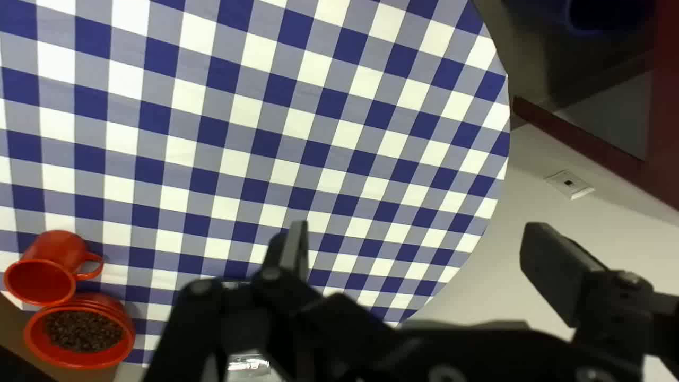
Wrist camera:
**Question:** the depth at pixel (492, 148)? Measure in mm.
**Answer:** 675 mm

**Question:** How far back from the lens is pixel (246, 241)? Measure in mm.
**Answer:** 684 mm

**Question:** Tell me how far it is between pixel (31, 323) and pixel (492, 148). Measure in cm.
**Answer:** 81.8 cm

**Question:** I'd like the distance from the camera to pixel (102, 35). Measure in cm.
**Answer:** 48.7 cm

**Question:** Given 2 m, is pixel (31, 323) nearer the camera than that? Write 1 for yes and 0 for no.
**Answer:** 1

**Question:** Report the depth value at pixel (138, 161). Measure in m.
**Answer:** 0.579 m

